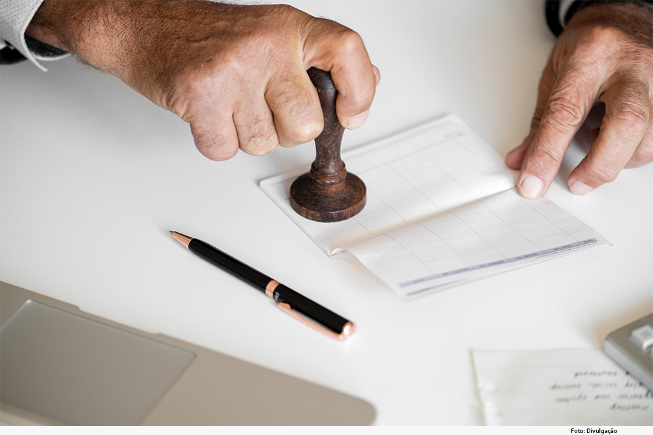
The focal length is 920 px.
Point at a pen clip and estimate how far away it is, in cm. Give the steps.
Position in the image: (316, 325)
Edge pixels: (277, 306), (349, 336)
Apparent size = sqrt((349 - 277)^2 + (336 - 306)^2) = 78 px
True size ≈ 4.5 cm
Depth = focal length * true size / apparent size = 920 * 4.5 / 78 = 53.1 cm
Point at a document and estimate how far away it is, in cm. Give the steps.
Position in the image: (440, 211)
Edge pixels: (262, 188), (607, 242)
Apparent size = sqrt((607 - 262)^2 + (242 - 188)^2) = 349 px
True size ≈ 22.6 cm
Depth = focal length * true size / apparent size = 920 * 22.6 / 349 = 59.6 cm
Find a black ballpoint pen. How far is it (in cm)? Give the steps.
Position in the image: (274, 291)
Edge pixels: (171, 231), (350, 335)
Apparent size = sqrt((350 - 171)^2 + (335 - 231)^2) = 207 px
True size ≈ 12.0 cm
Depth = focal length * true size / apparent size = 920 * 12.0 / 207 = 53.3 cm
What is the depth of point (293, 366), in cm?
50.6
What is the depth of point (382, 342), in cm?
51.8
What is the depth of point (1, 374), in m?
0.498
